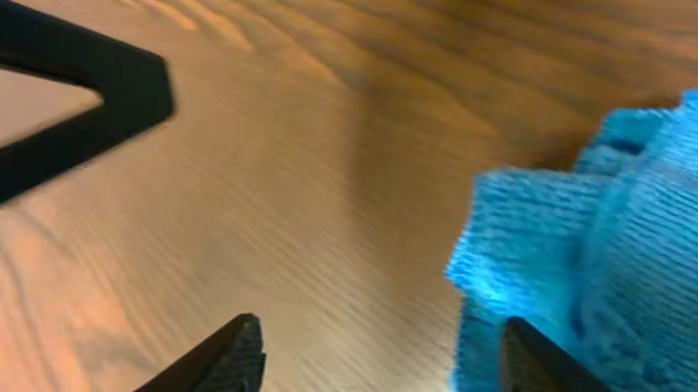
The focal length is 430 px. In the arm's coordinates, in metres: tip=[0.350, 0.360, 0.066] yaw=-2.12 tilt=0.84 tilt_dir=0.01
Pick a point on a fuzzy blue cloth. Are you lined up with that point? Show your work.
Fuzzy blue cloth: at (637, 252)
Going straight down, the gripper lands at: (477, 333)
Error right in the picture ≈ 0.053 m
Error up in the picture ≈ 0.023 m
Picture right, in the arm's axes = (cos(yaw), sin(yaw)) = (cos(-2.12), sin(-2.12)) = (-0.522, -0.853)
Picture up, in the arm's axes = (-sin(yaw), cos(yaw)) = (0.853, -0.522)
Move = error right × picture right + error up × picture up = 0.053 × (-0.522, -0.853) + 0.023 × (0.853, -0.522) = (-0.008, -0.057) m
New position = tip + move = (0.350, 0.360) + (-0.008, -0.057) = (0.342, 0.303) m
Distance to move = √((-0.008)² + (-0.057)²) = 0.058 m
Lined up (within 0.02 m)? 0.058 ≥ 0.02, so no
